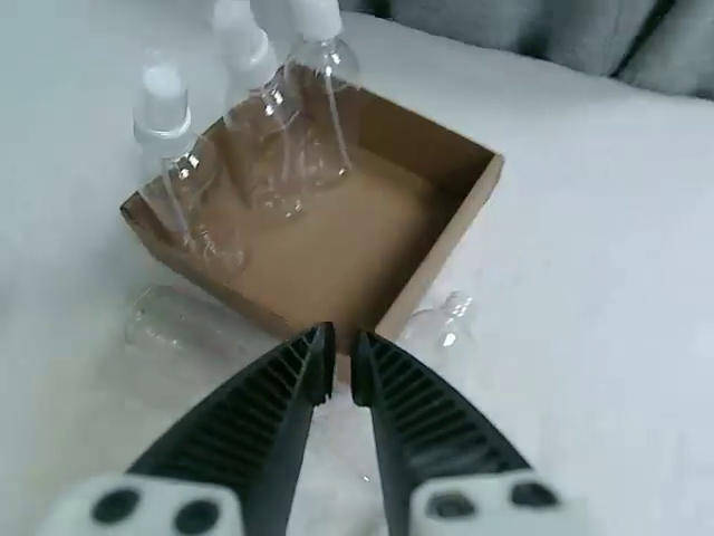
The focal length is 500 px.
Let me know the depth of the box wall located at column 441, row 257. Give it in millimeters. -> 274 millimeters from the camera.
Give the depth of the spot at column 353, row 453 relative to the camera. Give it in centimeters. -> Estimated at 25.4 centimeters.
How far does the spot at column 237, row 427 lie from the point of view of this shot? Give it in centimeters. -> Close to 9.5 centimeters.
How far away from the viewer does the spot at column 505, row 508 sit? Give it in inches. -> Somewhere near 2.9 inches.
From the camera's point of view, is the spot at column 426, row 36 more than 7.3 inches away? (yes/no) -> Yes.
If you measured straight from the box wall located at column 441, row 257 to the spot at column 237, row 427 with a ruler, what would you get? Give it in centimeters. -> approx 19.4 centimeters
